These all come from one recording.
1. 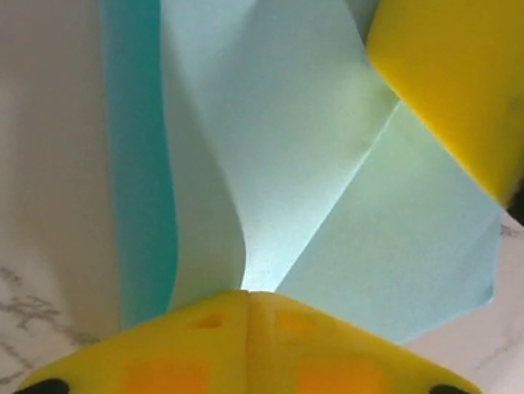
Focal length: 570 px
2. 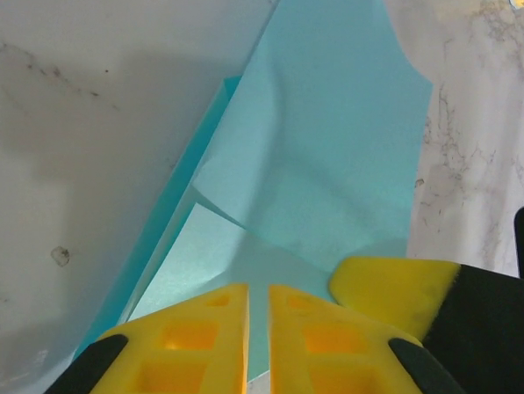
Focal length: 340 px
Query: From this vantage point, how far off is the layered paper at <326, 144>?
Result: 0.149 meters.
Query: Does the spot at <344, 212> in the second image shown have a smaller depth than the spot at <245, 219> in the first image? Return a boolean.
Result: False
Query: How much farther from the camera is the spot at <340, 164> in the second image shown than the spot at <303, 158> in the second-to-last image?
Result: 0.059 meters.
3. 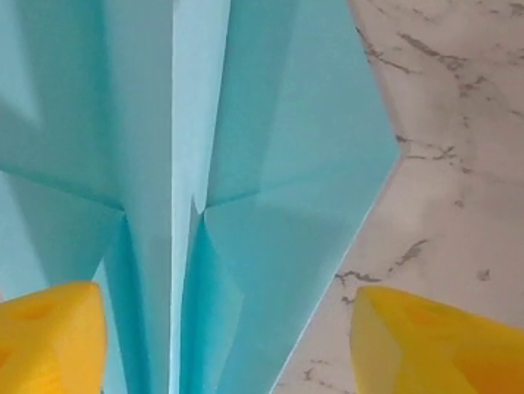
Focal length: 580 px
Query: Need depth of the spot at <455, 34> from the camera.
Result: 0.169 meters.
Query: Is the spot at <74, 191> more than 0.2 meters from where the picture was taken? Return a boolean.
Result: False
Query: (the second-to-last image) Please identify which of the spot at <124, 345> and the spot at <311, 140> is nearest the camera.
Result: The spot at <124, 345>.
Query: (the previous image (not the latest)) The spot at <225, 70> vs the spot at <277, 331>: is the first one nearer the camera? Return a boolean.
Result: False
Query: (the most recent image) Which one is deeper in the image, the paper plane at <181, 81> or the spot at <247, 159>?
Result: The spot at <247, 159>.
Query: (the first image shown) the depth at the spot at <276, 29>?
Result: 0.087 meters.
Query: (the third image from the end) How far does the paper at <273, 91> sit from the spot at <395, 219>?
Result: 0.045 meters.
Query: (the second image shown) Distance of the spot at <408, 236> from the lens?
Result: 0.221 meters.
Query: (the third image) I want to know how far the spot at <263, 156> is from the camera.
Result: 0.153 meters.
